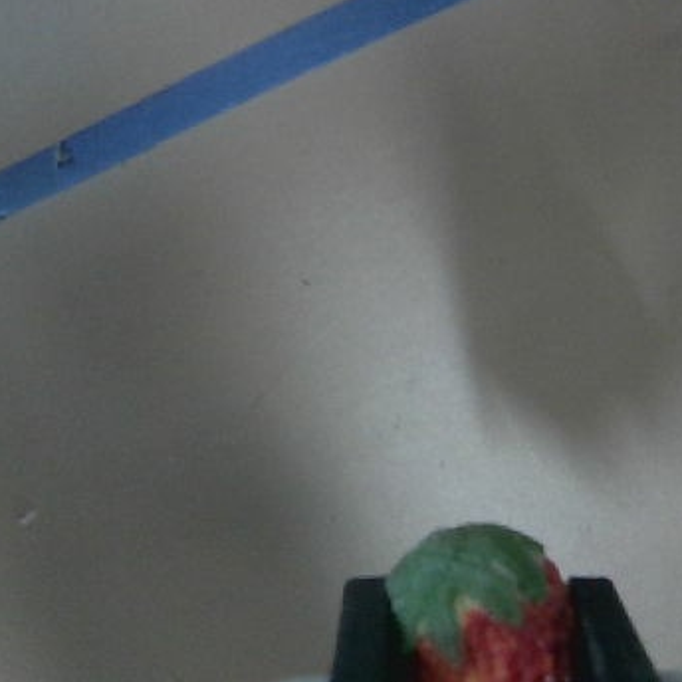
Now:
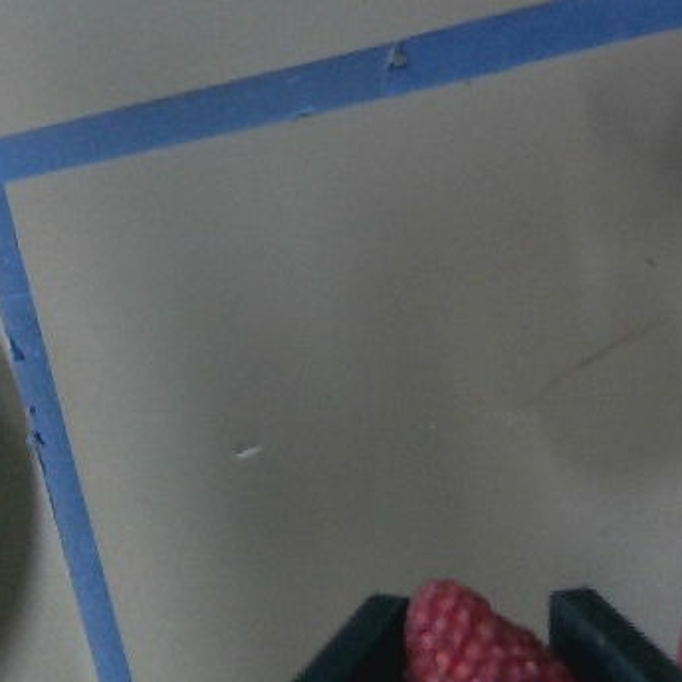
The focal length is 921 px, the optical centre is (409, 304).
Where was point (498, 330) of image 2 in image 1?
[203, 364]
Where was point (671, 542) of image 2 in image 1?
[386, 512]
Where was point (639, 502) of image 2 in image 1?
[352, 485]
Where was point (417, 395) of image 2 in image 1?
[153, 434]
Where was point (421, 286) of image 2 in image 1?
[132, 341]
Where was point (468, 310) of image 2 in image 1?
[175, 353]
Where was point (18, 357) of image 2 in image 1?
out of view
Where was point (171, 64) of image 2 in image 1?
out of view
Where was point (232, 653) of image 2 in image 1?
out of view
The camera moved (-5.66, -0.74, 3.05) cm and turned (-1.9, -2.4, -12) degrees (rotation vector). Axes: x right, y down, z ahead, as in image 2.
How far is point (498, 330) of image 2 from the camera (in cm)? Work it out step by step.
Same point in image 1: (203, 364)
Lens distortion: small
Corrected for the turn = (203, 364) rotated by (1.9, 2.4, 12) degrees = (238, 294)
Shift in x = 238 - 498 = -260 px
Pixels from centre = 238 - 409 = -171 px
Depth = (focal length * move right - pixels from centre * move ahead) / shift = (921 * (-5.66) - (-171) * 3.05) / (-260) = (-5212.86 - (-521.55)) / (-260) = -4691.31 / (-260) = 18.0 cm
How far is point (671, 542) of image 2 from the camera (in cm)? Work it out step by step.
Same point in image 1: (386, 512)
Lens distortion: small
Corrected for the turn = (386, 512) rotated by (1.9, 2.4, 12) degrees = (385, 475)
Shift in x = 385 - 671 = -286 px
Pixels from centre = 385 - 409 = -24 px
Depth = (focal length * move right - pixels from centre * move ahead) / shift = (921 * (-5.66) - (-24) * 3.05) / (-286) = (-5212.86 - (-73.2)) / (-286) = -5139.66 / (-286) = 18.0 cm
